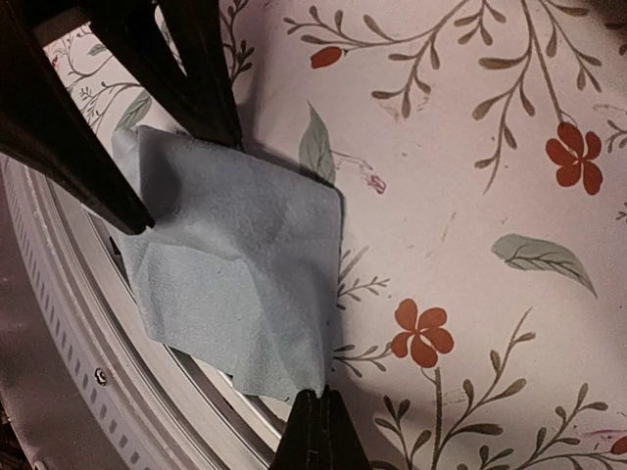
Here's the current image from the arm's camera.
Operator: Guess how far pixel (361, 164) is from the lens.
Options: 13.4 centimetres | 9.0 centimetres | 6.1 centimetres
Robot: 9.0 centimetres
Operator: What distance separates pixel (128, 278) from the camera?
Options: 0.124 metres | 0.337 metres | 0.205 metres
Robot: 0.124 metres
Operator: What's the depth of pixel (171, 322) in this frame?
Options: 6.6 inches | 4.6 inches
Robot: 4.6 inches
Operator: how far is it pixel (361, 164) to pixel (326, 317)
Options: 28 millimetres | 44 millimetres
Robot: 44 millimetres
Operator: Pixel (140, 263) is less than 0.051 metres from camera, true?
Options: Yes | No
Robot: No
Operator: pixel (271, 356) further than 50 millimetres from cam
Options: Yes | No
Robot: Yes
